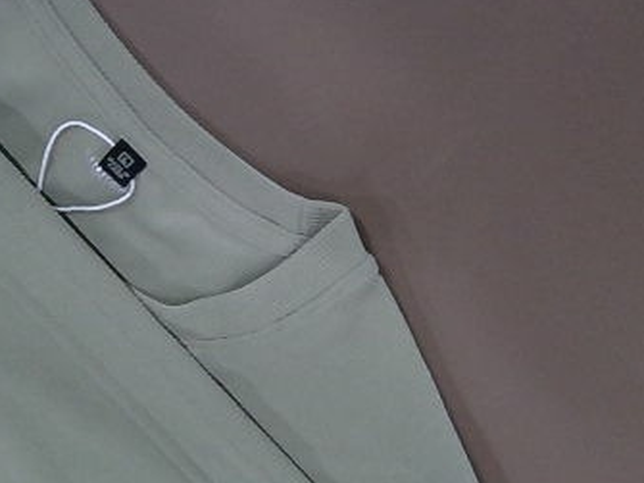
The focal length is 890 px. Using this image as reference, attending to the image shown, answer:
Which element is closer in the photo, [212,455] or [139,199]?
[139,199]

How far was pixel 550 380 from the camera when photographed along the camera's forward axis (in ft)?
1.08

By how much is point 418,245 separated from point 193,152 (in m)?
0.09

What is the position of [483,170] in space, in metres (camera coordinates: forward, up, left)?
(0.315, 0.025, -0.056)

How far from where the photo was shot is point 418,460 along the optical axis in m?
0.35

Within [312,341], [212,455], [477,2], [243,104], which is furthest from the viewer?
[212,455]

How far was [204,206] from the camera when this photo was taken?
0.35m

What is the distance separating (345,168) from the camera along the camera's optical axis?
327 millimetres

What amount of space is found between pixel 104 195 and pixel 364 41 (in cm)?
12.5

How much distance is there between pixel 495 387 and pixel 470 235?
5.9 cm

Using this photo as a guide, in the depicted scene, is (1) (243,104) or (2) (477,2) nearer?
(2) (477,2)

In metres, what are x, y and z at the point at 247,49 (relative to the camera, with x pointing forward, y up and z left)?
(0.322, 0.070, 0.027)

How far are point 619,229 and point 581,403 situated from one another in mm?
66

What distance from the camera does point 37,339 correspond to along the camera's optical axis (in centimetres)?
39.1

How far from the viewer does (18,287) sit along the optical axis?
38.5 centimetres

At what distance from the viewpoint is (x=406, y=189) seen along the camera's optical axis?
0.32 metres

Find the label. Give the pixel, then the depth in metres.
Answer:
(120, 164), 0.350 metres

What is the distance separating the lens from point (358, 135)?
0.32 metres
